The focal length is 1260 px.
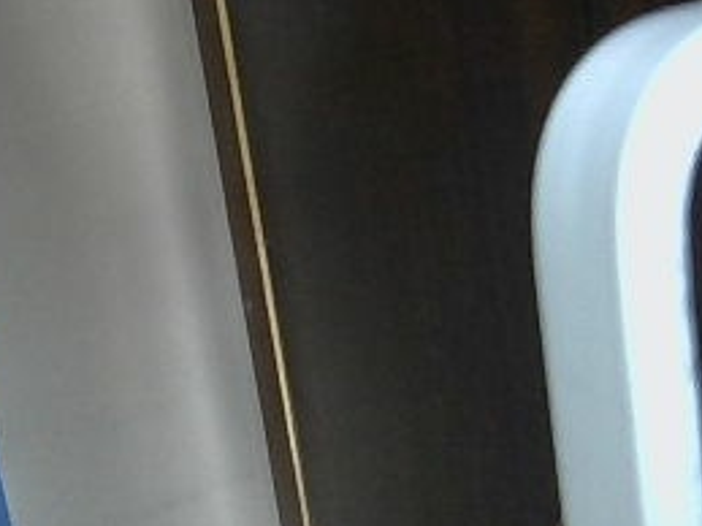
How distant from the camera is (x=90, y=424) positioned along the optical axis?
10.04 inches

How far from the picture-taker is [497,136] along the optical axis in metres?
0.179

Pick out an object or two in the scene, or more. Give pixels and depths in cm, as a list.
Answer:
- silver bent handle (643, 446): 12.0 cm

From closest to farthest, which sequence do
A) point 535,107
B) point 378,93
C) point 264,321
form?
point 535,107
point 378,93
point 264,321

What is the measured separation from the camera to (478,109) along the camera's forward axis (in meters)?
0.181

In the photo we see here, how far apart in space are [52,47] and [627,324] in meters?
0.158

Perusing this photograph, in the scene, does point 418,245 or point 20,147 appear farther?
point 20,147

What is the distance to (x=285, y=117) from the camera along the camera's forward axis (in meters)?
0.233

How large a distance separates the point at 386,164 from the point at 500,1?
0.042m

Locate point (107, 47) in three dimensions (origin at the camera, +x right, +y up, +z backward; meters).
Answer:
(-0.049, 0.043, -0.249)

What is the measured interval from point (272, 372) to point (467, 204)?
9.0 centimetres

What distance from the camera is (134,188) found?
255 millimetres

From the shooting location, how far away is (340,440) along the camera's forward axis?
0.246m

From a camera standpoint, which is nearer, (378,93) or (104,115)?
(378,93)

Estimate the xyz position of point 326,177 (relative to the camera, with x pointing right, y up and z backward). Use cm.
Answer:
(-0.4, 1.5, -22.5)

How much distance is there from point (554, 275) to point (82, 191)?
0.478 feet

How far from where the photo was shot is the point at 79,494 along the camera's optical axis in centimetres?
25.6

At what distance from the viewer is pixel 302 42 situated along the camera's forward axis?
0.726ft
